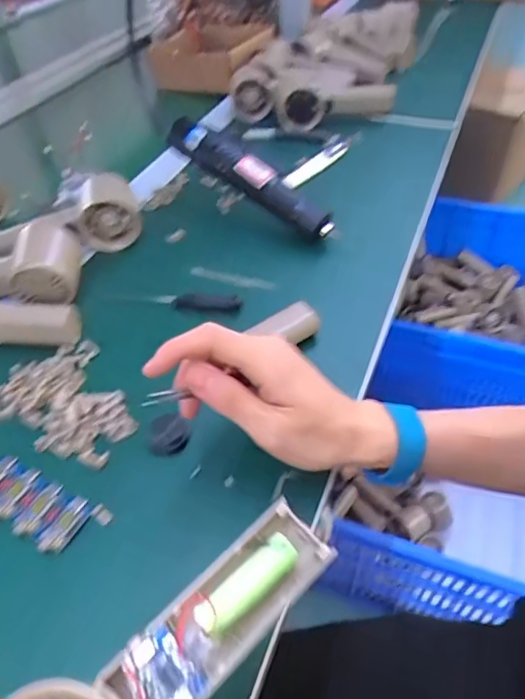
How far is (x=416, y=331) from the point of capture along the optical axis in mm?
927

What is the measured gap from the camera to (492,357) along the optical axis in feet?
2.974

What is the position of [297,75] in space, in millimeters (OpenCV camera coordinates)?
(49, -386, 708)

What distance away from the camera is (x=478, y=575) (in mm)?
680

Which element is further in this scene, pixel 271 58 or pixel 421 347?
pixel 421 347

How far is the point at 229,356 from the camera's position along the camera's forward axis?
0.926ft

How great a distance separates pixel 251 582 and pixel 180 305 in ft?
0.905

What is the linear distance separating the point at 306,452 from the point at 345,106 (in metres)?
0.565

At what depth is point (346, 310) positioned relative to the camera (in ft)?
1.953

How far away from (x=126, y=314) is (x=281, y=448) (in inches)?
9.27

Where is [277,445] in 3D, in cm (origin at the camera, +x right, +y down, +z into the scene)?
(0.9, 5.5, 28.8)

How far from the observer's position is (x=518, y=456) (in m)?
0.336

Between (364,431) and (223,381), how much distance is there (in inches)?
3.72

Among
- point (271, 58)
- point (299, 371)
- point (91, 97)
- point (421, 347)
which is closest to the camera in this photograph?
point (299, 371)

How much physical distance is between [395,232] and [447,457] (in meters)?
0.795

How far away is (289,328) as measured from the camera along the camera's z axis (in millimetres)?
411

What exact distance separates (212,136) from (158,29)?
1.575ft

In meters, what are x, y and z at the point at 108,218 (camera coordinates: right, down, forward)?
(-0.150, -0.127, 0.489)

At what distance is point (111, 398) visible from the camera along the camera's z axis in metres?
0.373

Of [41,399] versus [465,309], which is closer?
[41,399]

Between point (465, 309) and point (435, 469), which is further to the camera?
point (465, 309)

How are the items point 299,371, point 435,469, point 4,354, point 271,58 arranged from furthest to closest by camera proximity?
point 271,58, point 4,354, point 435,469, point 299,371

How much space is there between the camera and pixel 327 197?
853 millimetres
